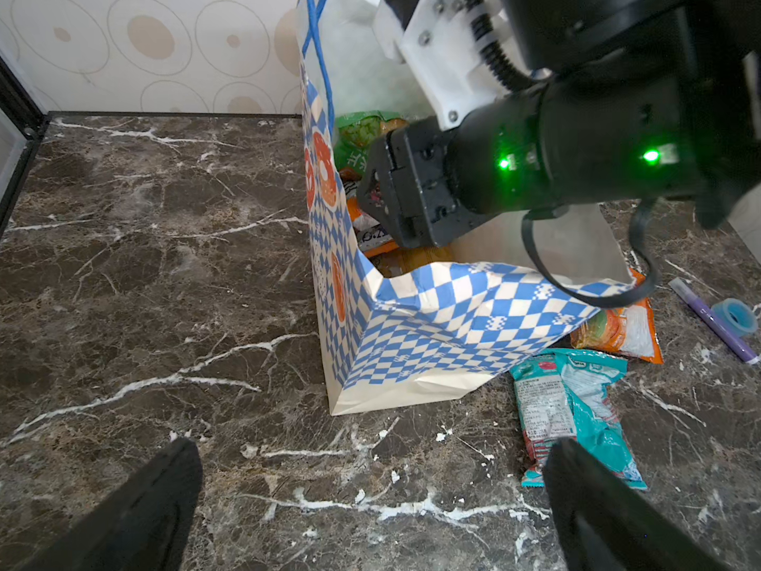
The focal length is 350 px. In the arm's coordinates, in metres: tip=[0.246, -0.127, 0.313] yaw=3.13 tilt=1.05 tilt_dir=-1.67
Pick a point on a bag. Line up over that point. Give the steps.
Bag: pixel (419, 335)
Going straight down, the gripper lands at: (325, 490)
Error right in the picture ~ 0.042 m
Error up in the picture ~ 0.068 m
Picture right, in the arm's axes = (cos(yaw), sin(yaw)) = (cos(3.13), sin(3.13)) = (-1.000, 0.012)
Picture up, in the arm's axes = (-sin(yaw), cos(yaw)) = (-0.012, -1.000)
Move = error right * picture right + error up * picture up = 0.042 * (-1.000, 0.012) + 0.068 * (-0.012, -1.000) = (-0.043, -0.067) m
New position = tip + move = (0.246, -0.127) + (-0.043, -0.067) = (0.203, -0.194) m
Distance to move = sqrt((-0.043)**2 + (-0.067)**2) = 0.080 m
Lined up to begin with (within 0.02 m)? 0.080 >= 0.02, so no
